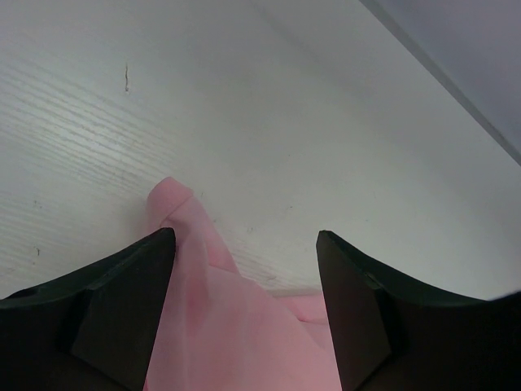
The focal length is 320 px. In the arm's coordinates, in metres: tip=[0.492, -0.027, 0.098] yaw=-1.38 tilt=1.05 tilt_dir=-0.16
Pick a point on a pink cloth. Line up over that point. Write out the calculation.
Pink cloth: at (229, 337)
Where the gripper would land: (191, 232)
Error right in the picture ≈ 0.033 m
Error up in the picture ≈ -0.078 m
Picture right, in the arm's axes = (cos(yaw), sin(yaw)) = (cos(-1.38), sin(-1.38)) = (0.190, -0.982)
Picture up, in the arm's axes = (-sin(yaw), cos(yaw)) = (0.982, 0.190)
Move = error right × picture right + error up × picture up = 0.033 × (0.190, -0.982) + (-0.078) × (0.982, 0.190) = (-0.070, -0.047) m
New position = tip + move = (0.492, -0.027) + (-0.070, -0.047) = (0.422, -0.074) m
Length of the move = √((-0.070)² + (-0.047)²) = 0.084 m
Lined up to begin with (within 0.02 m)? 0.084 ≥ 0.02, so no
